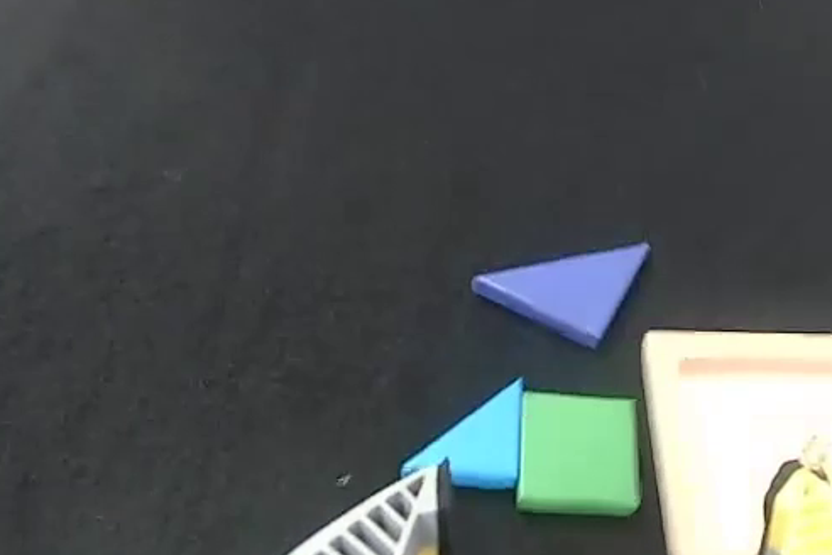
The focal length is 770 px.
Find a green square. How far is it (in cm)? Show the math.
Location: (579, 440)
Endpoints: (577, 513), (582, 397)
Size in pixels = √((582 − 577)² + (513 − 397)²) = 116 px
Physical size ≈ 3.6 cm
Depth = focal length × physical size ÷ size in pixels = 770 × 3.6 ÷ 116 = 23.9 cm
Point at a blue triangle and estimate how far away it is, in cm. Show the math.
Location: (481, 445)
Endpoints: (458, 422), (508, 488)
Size in pixels = √((508 − 458)² + (488 − 422)²) = 83 px
Physical size ≈ 2.4 cm
Depth = focal length × physical size ÷ size in pixels = 770 × 2.4 ÷ 83 = 22.3 cm
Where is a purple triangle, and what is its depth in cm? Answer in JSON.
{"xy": [570, 293], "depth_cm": 25.8}
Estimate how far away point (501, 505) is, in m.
0.227
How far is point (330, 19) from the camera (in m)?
0.328
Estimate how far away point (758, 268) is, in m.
0.279
